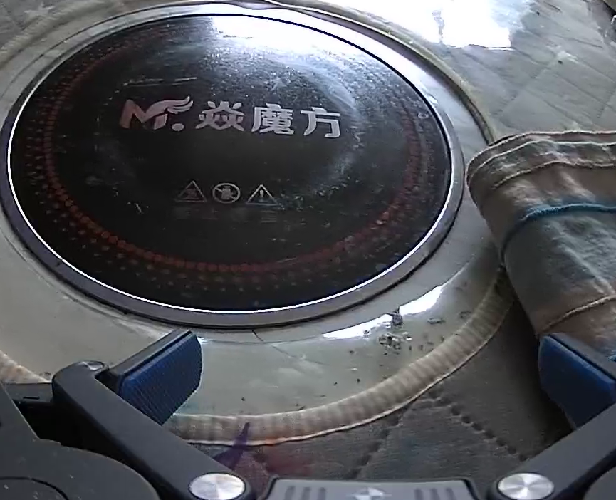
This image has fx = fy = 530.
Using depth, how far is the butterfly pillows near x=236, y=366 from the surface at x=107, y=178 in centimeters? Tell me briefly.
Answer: I'd need a view that shows the butterfly pillows, and this one doesn't.
